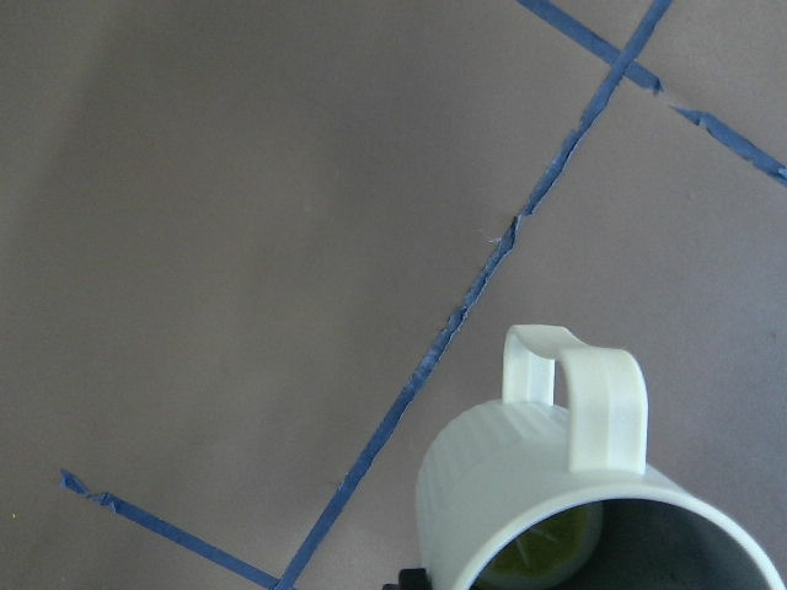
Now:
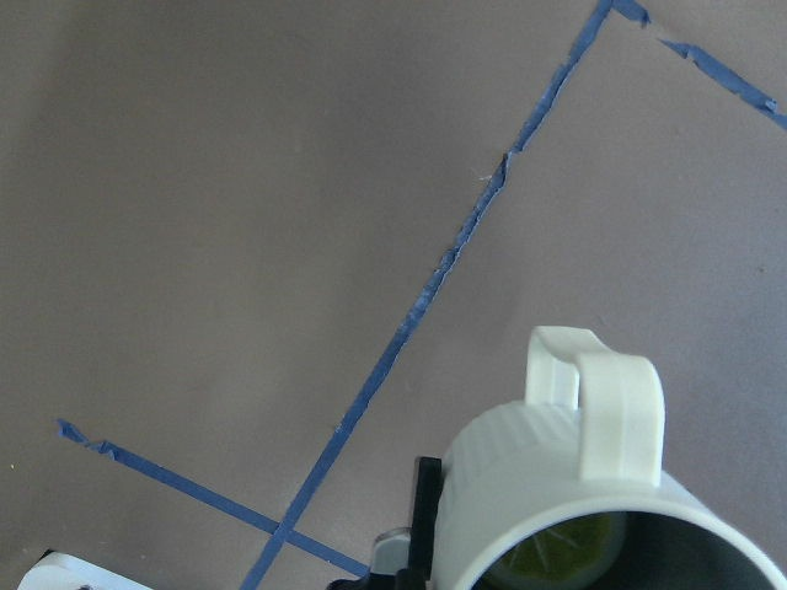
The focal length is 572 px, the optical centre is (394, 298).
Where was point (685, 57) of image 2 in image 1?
[697, 124]
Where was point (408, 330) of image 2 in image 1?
[414, 388]
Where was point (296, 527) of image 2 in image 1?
[297, 585]
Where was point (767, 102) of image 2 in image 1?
[781, 169]
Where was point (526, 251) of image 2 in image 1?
[535, 312]
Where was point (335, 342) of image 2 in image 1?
[340, 399]
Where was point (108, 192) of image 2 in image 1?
[119, 247]
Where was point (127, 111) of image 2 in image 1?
[140, 168]
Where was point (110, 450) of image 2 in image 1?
[111, 502]
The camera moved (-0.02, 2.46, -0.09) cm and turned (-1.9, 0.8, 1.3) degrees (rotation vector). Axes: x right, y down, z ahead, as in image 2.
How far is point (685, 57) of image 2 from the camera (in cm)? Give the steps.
In image 1: (697, 124)
Lens distortion: small
With the camera's turn undone = (697, 124) rotated by (1.9, -0.8, -1.3) degrees = (686, 98)
Shift in y = 98 − 57 = 41 px
Pixels from centre = 98 − 298 = -200 px
Depth = (focal length × move down − pixels from centre × move ahead) ÷ shift = (572 × 2.46 − (-200) × (-0.09)) ÷ 41 = (1407.12 − 18) ÷ 41 = 1389.12 ÷ 41 = 33.9 cm
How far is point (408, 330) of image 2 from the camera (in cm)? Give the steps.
In image 1: (414, 388)
Lens distortion: small
With the camera's turn undone = (414, 388) rotated by (1.9, -0.8, -1.3) degrees = (408, 368)
Shift in y = 368 − 330 = 38 px
Pixels from centre = 368 − 298 = 70 px
Depth = (focal length × move down − pixels from centre × move ahead) ÷ shift = (572 × 2.46 − 70 × (-0.09)) ÷ 38 = (1407.12 − (-6.3)) ÷ 38 = 1413.42 ÷ 38 = 37.2 cm
